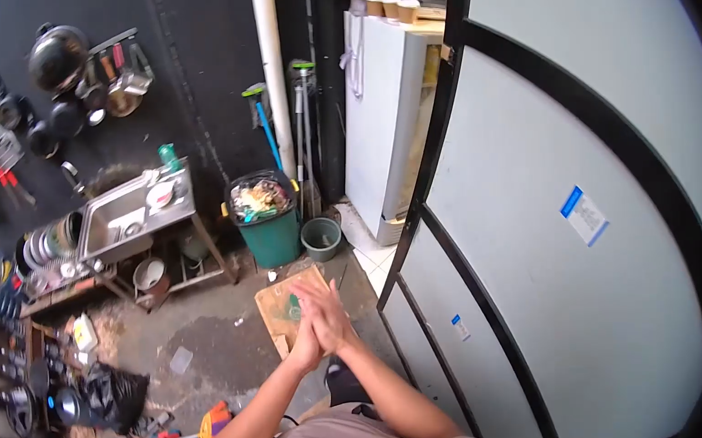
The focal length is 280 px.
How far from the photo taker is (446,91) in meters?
0.58

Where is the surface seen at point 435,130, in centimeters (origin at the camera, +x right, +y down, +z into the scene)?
(22.3, -22.5, 67.7)

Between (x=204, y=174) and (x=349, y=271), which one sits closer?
(x=204, y=174)

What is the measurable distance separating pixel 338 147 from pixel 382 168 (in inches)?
14.83

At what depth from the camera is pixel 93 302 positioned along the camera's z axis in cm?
134.4

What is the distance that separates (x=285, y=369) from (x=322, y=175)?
1517mm

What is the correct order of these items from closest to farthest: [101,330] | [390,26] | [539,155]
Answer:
[539,155], [390,26], [101,330]

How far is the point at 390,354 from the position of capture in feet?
4.61

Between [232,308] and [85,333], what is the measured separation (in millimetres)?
1200

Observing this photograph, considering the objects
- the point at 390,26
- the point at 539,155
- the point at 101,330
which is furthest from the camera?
the point at 101,330

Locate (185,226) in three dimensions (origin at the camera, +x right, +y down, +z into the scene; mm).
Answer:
(-962, 45, 1429)

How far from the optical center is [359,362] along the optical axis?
1.437 ft

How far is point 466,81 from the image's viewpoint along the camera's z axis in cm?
51.7

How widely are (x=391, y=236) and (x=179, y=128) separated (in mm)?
1375

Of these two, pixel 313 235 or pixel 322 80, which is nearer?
pixel 322 80

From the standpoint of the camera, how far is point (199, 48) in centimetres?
101.2

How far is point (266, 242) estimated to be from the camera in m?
1.59

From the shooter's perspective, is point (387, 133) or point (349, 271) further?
point (349, 271)

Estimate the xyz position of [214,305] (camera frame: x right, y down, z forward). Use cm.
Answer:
(-85.1, 56.0, 156.1)

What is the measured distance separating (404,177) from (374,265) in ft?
2.07

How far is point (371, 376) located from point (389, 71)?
3.562ft

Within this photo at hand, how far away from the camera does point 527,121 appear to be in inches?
18.24

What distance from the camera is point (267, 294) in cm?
164.4
